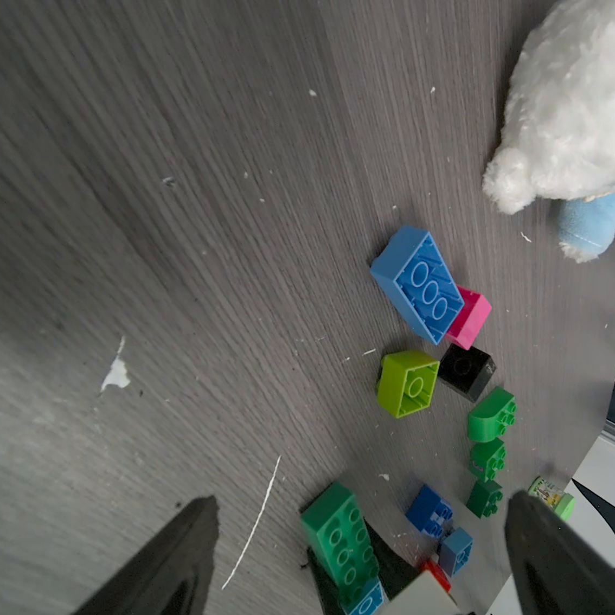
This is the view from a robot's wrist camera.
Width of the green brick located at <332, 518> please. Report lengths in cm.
3.7 cm
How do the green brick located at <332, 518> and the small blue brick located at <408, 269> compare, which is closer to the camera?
the small blue brick
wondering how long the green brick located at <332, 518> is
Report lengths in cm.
7.5 cm
